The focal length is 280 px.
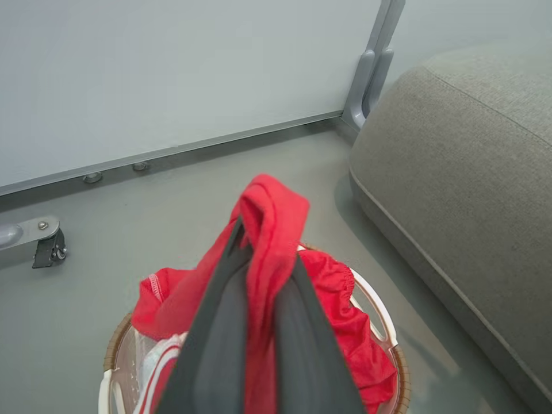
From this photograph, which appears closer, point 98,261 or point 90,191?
point 98,261

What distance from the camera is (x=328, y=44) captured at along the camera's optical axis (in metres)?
0.601

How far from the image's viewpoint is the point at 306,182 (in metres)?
0.686

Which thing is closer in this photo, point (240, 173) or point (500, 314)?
point (500, 314)

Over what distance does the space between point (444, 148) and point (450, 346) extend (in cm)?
33.3

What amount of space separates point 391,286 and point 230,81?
502 millimetres

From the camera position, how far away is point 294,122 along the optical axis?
72.3cm

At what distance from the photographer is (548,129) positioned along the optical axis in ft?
1.043

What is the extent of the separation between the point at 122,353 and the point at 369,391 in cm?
25.7

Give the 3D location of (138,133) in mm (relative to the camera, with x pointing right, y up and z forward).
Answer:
(-268, 144, 525)

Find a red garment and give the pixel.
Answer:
[271,202]

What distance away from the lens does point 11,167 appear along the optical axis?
1.451 feet

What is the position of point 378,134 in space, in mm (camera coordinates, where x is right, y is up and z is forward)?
(168, 120, 473)

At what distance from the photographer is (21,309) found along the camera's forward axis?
41.1cm

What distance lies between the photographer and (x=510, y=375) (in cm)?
41.1

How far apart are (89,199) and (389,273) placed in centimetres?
63.0

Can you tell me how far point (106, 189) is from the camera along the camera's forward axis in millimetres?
588

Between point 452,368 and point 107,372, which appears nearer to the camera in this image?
point 107,372
